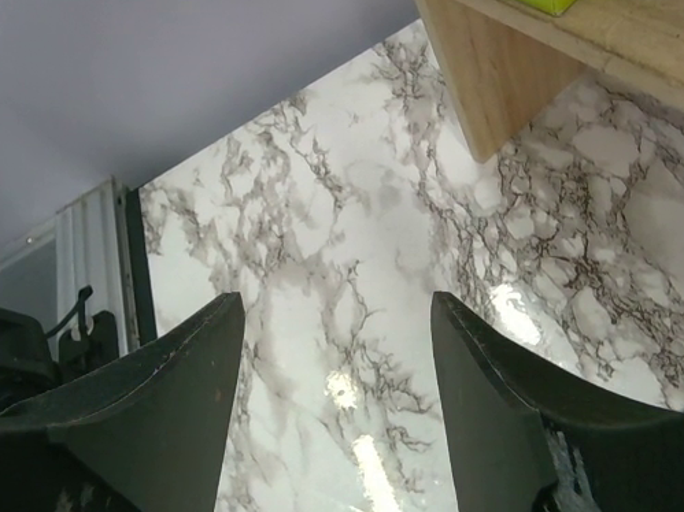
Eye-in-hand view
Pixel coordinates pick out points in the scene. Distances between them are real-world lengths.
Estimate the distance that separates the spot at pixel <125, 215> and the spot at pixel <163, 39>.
~21.8cm
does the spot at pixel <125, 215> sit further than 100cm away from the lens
No
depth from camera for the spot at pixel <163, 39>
~56.5cm
